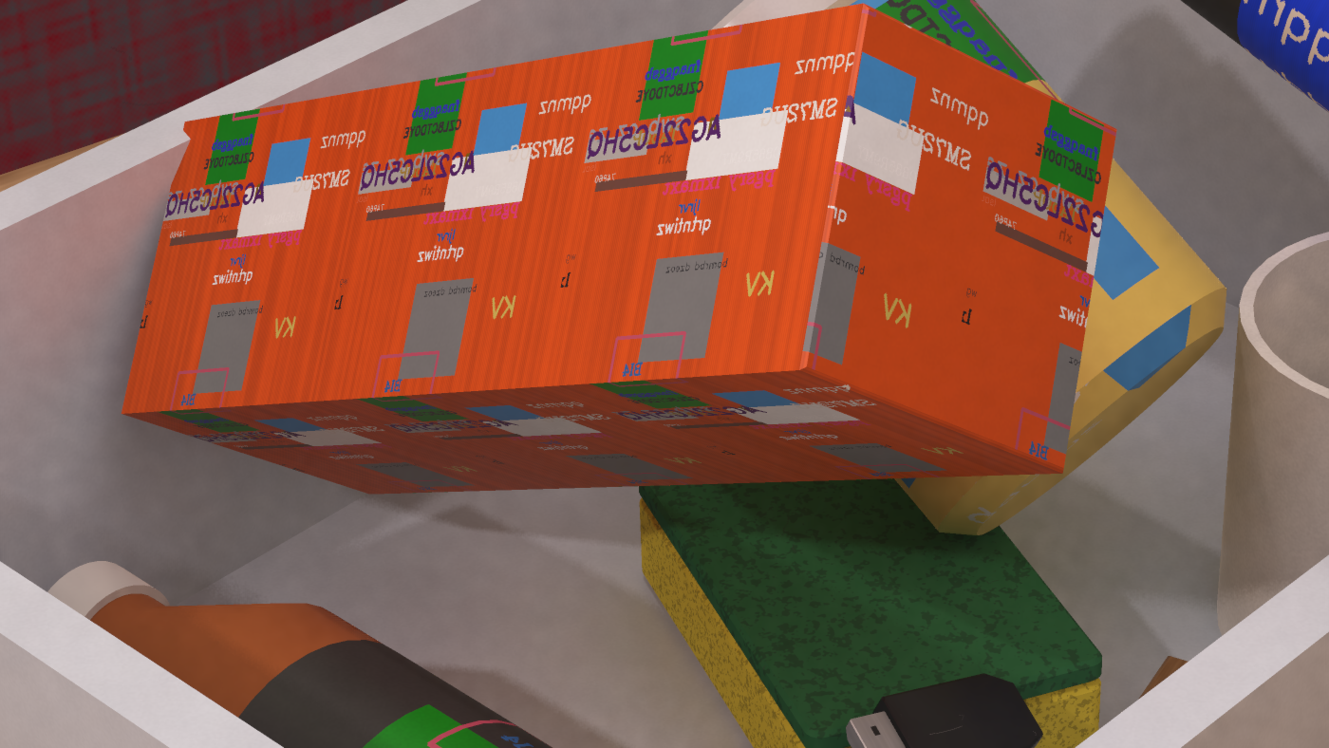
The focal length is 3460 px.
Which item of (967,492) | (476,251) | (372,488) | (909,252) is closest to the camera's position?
(909,252)

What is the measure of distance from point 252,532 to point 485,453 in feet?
0.402

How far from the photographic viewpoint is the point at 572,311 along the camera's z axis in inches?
25.34

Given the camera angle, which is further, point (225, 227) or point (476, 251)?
point (225, 227)

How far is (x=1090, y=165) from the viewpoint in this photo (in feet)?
2.114

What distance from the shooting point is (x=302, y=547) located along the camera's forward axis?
83.1 cm

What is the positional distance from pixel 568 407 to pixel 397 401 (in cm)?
4.2

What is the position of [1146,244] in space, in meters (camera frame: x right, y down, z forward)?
(0.102, -0.028, 0.735)

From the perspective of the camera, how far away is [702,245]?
621mm

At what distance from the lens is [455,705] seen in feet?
2.249

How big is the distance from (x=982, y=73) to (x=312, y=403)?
0.527 feet

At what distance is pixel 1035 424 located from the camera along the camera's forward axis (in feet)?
2.070

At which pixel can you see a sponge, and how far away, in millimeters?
(854,607), 756 millimeters

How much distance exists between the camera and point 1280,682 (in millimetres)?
596

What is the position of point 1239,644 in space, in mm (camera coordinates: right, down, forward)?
(100, 47, 600)

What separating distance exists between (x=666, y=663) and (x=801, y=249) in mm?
209

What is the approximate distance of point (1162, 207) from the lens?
913 mm

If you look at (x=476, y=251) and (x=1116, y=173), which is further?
(x=1116, y=173)
